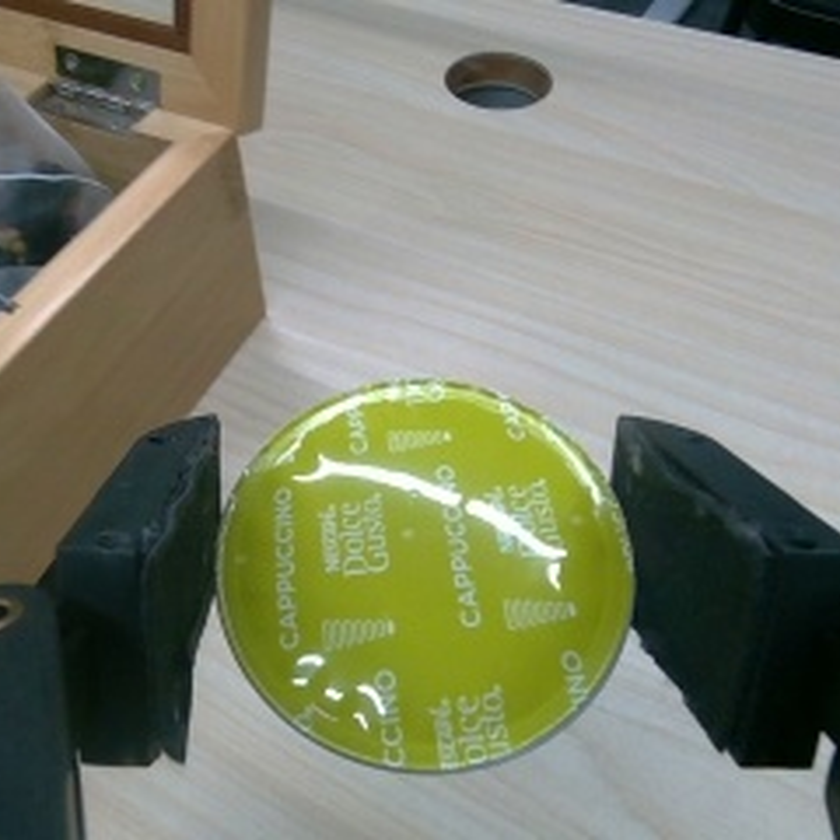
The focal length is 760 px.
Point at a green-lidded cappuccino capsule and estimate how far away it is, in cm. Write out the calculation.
Position in the image: (425, 558)
Edges: (222, 577), (631, 577)
Apparent size = 631 − 222 = 409 px
Real size ≈ 4.4 cm
Depth = focal length × real size ÷ apparent size = 760 × 4.4 ÷ 409 = 8.2 cm
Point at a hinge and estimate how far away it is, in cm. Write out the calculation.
Position in the image: (106, 92)
Edges: (94, 125), (111, 61)
Apparent size = √((111 − 94)² + (125 − 61)²) = 66 px
Real size ≈ 2.0 cm
Depth = focal length × real size ÷ apparent size = 760 × 2.0 ÷ 66 = 23.0 cm
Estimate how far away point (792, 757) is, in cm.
7.3
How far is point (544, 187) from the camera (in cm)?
30.9
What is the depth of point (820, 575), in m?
0.067
